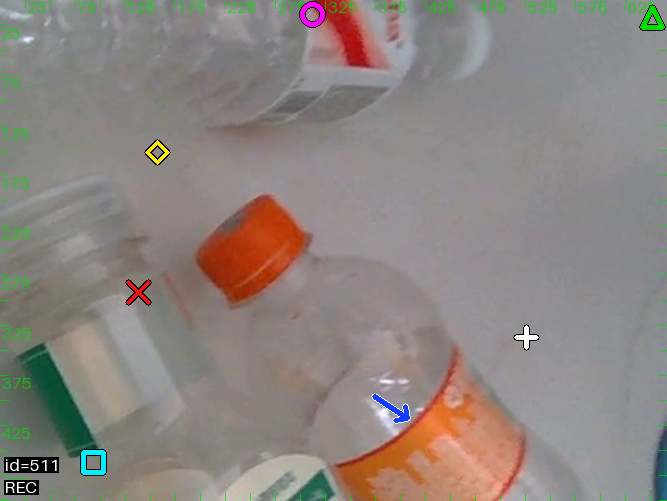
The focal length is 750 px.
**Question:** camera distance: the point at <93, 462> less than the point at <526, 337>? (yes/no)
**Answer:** Yes

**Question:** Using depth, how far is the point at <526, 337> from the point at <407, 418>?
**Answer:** Measured in 3D, the distance from the point at <526, 337> to the point at <407, 418> is 154 mm.

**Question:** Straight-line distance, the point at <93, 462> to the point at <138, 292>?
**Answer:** In the real scene, the point at <93, 462> and the point at <138, 292> are separated by 59 mm, point to point.

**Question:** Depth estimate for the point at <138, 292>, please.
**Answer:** Along the camera's viewing axis, the point at <138, 292> is 177 mm out.

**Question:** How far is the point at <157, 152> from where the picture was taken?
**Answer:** The point at <157, 152> appears at a camera distance of 244 mm.

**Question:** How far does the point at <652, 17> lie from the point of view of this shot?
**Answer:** The distance between the lens and the point at <652, 17> is 555 mm.

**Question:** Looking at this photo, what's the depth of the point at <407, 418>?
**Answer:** Looking through the camera, the point at <407, 418> is about 212 mm away.

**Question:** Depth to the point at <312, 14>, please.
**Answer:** Seen from the camera, the point at <312, 14> lies at a depth of 218 mm.

